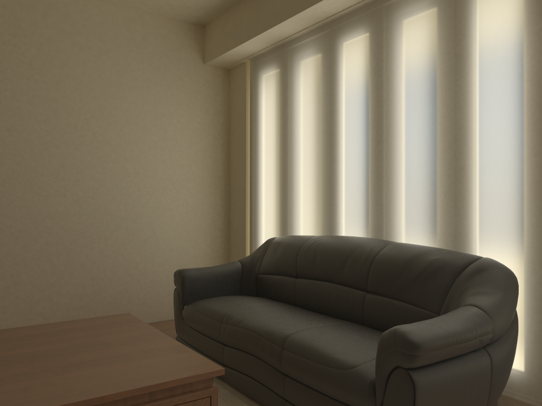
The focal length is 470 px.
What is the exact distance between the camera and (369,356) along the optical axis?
2.14 metres

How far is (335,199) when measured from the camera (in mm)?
3642

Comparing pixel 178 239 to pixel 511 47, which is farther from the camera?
pixel 178 239

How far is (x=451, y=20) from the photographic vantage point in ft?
9.24

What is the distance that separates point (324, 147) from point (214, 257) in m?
1.87

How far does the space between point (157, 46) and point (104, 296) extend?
244cm

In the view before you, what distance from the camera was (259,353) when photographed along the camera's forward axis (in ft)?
8.57

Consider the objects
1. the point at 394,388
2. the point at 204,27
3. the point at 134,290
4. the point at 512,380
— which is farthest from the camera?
the point at 204,27

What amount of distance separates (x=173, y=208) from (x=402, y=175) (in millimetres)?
2427

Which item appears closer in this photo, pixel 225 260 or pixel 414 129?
pixel 414 129

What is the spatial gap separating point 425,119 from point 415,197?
1.63ft

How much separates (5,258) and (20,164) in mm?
780

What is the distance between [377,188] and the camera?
3288 mm

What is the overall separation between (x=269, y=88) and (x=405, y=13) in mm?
1592

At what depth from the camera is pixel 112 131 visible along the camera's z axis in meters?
4.34

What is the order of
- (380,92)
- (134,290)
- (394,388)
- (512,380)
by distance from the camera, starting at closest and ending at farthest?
(394,388)
(512,380)
(380,92)
(134,290)

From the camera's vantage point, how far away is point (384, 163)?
324 cm

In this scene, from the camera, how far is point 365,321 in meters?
2.76

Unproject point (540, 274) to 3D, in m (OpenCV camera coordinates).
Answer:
(1.37, 0.36, 2.39)

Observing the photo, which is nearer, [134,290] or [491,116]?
[491,116]

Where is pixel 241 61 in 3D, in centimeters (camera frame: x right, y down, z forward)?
(-30, -143, 473)

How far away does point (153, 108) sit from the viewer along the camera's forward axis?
4567 millimetres

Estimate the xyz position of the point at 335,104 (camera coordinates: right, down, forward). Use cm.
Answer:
(50, -76, 364)
